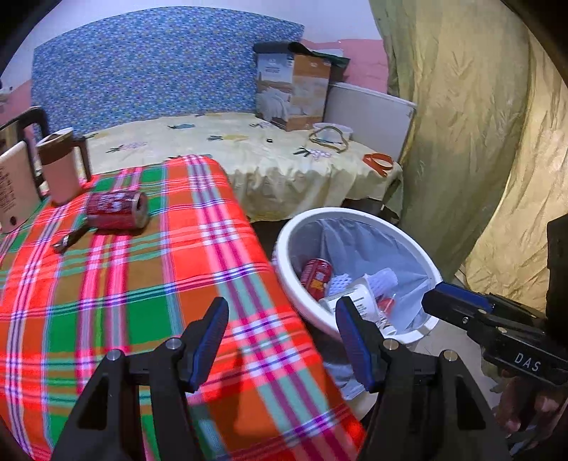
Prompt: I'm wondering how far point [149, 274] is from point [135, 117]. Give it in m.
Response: It's about 1.37 m.

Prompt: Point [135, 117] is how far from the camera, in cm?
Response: Somewhere near 97 cm.

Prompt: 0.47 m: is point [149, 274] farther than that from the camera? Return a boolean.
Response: False

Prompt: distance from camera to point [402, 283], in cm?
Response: Its depth is about 31 cm.

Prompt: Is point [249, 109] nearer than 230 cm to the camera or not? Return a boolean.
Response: True

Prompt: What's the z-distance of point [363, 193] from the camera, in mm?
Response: The camera is 868 mm from point [363, 193].

